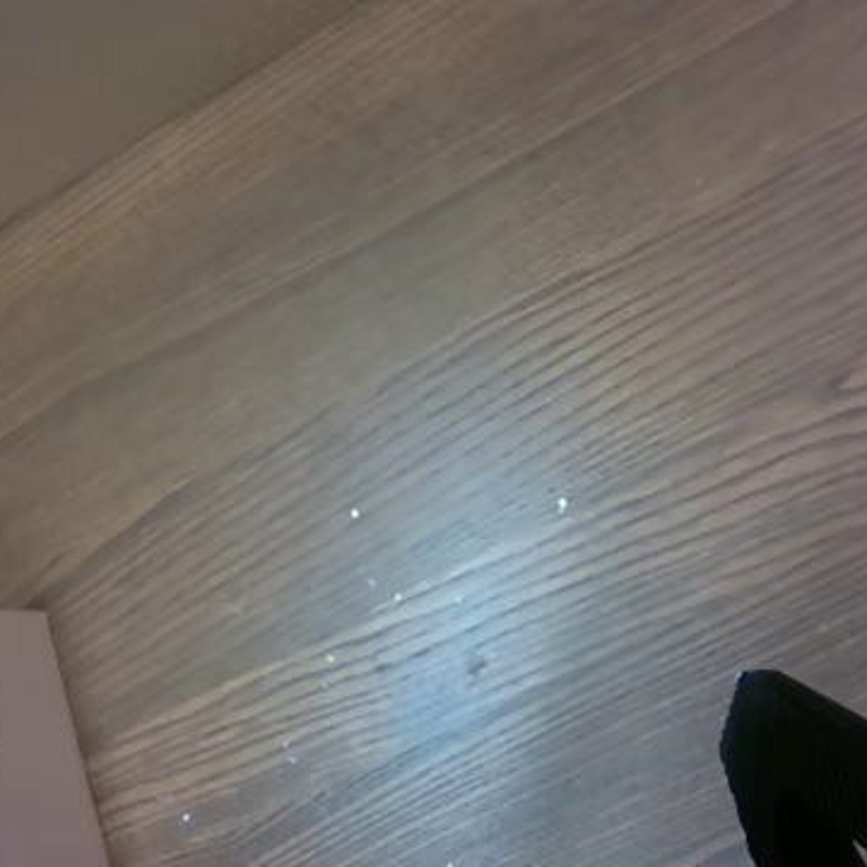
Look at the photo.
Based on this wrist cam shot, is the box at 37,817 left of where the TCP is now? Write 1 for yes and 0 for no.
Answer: 1
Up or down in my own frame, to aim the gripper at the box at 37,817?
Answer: down
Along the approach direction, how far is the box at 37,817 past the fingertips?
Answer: 20.9 centimetres
